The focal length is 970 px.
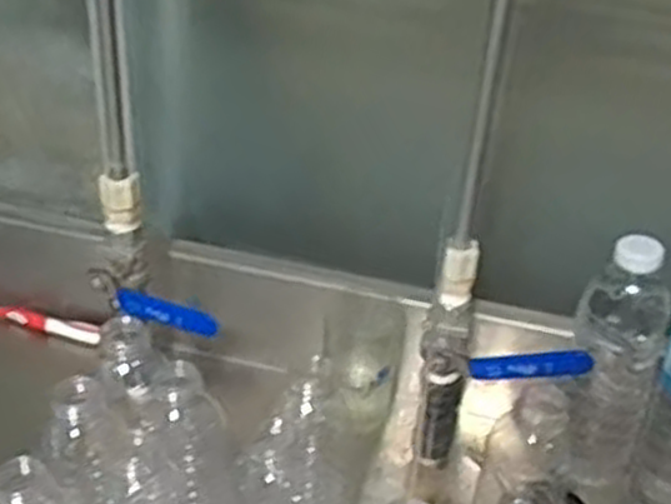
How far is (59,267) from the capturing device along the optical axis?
2.887 ft

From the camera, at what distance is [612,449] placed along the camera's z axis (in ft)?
2.473

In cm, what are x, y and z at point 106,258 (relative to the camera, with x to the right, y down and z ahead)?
(-16.9, 0.5, 72.7)

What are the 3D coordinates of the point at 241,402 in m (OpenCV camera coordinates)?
(-0.085, 0.137, 0.881)

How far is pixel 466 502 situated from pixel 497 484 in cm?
2.7

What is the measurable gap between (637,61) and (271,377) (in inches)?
17.90

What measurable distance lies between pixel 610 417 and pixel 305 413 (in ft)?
0.919

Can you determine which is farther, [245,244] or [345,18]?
[345,18]

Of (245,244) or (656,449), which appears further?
(245,244)

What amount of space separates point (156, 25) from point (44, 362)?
30.9 centimetres

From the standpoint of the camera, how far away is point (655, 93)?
3.083 feet

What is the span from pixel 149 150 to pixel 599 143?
0.432 m

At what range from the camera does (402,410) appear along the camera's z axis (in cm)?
79.2

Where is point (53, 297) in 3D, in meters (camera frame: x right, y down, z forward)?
(-0.261, 0.042, 0.904)

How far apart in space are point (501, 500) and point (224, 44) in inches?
17.82

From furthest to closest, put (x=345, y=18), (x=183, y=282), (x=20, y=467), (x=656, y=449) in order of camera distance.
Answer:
(x=345, y=18) > (x=183, y=282) > (x=656, y=449) > (x=20, y=467)

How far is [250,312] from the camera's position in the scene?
2.758ft

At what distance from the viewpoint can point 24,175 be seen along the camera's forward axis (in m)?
1.000

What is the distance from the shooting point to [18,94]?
94.6cm

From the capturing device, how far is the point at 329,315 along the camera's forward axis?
79.3cm

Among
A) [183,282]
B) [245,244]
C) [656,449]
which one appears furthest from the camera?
[245,244]

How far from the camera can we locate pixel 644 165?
3.150ft

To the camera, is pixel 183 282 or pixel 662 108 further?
pixel 662 108
